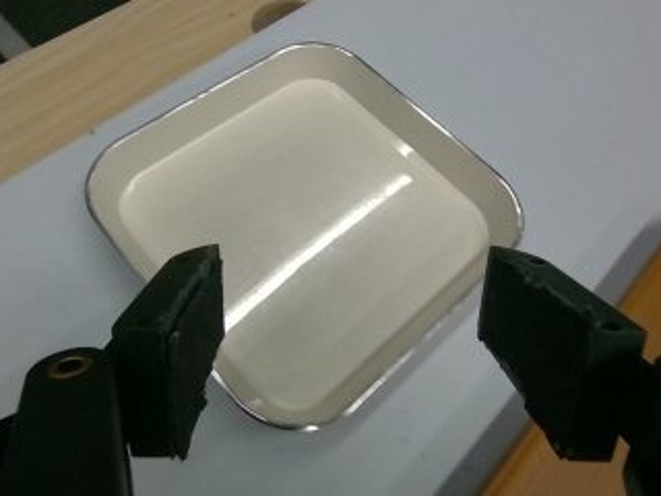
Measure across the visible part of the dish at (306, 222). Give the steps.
Actual size ≈ 15.4 cm
Opposite edges: (184, 103), (421, 340)
Size in pixels = √((421 - 184)² + (340 - 103)²) = 335 px
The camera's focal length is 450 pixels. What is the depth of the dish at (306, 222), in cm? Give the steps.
Distance = focal length × actual size / size in pixels = 450 × 15.4 / 335 = 20.7 cm
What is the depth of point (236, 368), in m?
0.180
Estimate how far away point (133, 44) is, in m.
0.280
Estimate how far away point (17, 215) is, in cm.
20.1
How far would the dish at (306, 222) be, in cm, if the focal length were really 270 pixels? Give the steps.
Distance = focal length × actual size / size in pixels = 270 × 15.4 / 335 = 12.4 cm
